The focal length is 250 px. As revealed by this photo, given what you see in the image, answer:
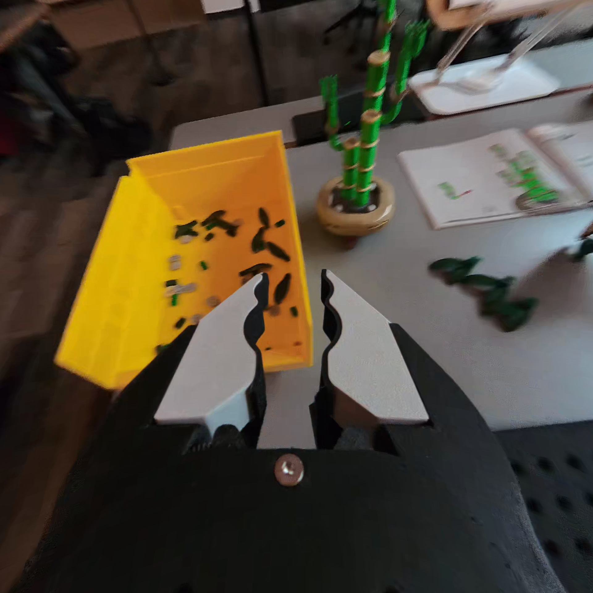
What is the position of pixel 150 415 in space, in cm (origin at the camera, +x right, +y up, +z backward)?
(-3.8, -3.1, -6.4)

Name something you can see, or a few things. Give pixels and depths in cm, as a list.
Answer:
- yellow bin (128, 256): 30.0 cm
- tan pot (355, 217): 30.3 cm
- green bamboo lego plant (362, 154): 25.4 cm
- open instruction booklet (494, 176): 37.5 cm

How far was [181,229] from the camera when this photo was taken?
0.395 m

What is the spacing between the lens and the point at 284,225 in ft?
1.242

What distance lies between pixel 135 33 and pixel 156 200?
4895mm

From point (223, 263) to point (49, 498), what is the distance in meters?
1.199

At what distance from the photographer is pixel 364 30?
7.742 ft

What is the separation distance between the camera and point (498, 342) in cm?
26.4

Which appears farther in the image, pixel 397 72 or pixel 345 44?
pixel 345 44

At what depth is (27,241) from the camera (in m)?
1.555

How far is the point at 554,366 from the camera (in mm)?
246

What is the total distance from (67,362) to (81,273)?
1.548 metres

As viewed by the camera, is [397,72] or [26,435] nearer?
[397,72]

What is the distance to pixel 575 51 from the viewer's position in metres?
0.518

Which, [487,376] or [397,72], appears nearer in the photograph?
[397,72]

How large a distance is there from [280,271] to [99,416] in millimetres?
1128

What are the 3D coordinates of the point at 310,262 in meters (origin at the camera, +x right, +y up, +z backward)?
(0.020, 0.046, -0.345)

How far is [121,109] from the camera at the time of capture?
2.281 metres
